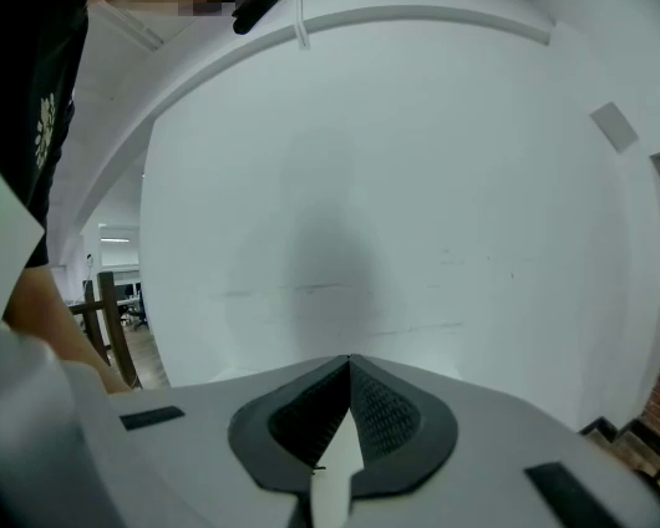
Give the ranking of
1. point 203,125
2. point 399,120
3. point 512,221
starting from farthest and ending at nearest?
point 203,125
point 399,120
point 512,221

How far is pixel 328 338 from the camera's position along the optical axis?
1.795 ft

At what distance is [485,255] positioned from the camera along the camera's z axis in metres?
0.421

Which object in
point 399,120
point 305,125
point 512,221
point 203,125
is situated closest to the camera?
point 512,221

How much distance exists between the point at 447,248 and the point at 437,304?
157 mm

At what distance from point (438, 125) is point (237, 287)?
83.7 centimetres

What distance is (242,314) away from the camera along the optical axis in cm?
62.9

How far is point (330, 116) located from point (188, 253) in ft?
2.436

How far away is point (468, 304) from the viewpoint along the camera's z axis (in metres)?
0.438

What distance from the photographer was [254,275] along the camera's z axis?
0.605 m

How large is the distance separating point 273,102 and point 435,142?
1.942 feet

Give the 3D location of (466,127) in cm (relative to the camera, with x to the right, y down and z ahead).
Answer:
(40.6, -42.1, 41.0)

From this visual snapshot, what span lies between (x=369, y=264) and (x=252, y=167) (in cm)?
51.4

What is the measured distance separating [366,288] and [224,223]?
0.537m

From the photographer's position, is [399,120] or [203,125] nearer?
[399,120]

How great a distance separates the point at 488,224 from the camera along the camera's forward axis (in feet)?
1.360

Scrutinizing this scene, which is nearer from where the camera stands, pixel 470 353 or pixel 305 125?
pixel 470 353

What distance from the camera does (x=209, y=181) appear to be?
2.130 feet

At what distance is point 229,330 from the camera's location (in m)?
0.650

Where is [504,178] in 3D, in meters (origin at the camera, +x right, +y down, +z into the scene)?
(0.509, -0.254, 0.390)

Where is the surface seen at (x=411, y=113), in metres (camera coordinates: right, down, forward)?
(0.240, -0.463, 0.452)

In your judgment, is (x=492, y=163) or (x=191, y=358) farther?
(x=191, y=358)

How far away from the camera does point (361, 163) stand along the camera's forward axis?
500 millimetres
